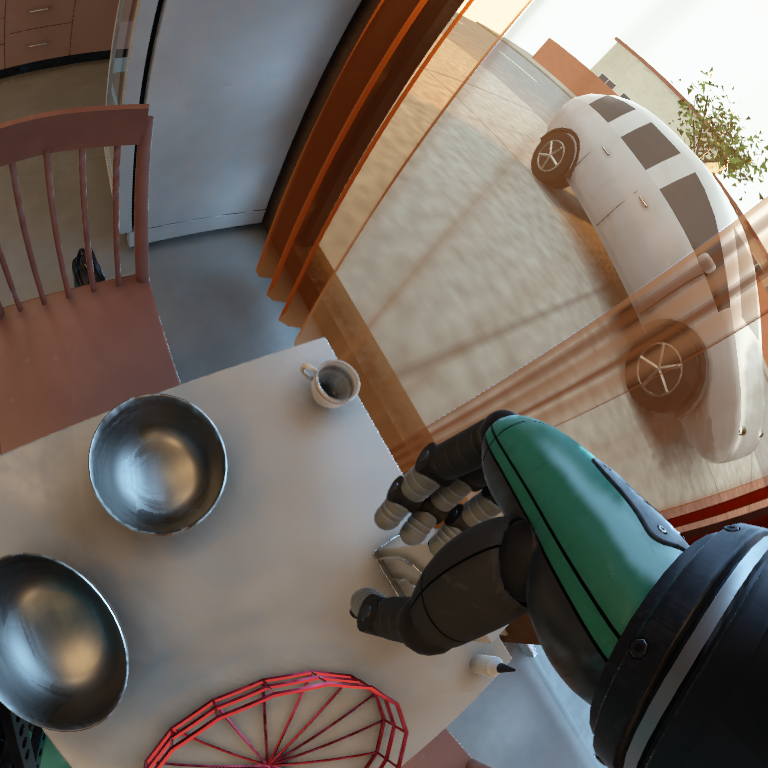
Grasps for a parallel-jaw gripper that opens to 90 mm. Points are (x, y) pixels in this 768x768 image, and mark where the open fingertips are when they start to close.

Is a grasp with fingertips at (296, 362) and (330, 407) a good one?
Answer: No

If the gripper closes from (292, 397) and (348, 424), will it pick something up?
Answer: No

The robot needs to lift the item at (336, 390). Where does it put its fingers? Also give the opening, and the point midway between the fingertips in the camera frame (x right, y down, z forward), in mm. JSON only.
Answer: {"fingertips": [[307, 369], [352, 409]], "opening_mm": 83, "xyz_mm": [-74, 8, 538]}

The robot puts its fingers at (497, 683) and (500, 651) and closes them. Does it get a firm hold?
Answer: Yes

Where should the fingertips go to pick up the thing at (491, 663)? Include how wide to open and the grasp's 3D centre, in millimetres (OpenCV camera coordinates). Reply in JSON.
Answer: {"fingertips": [[491, 684], [501, 650]], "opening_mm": 51, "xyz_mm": [156, 393, 438]}

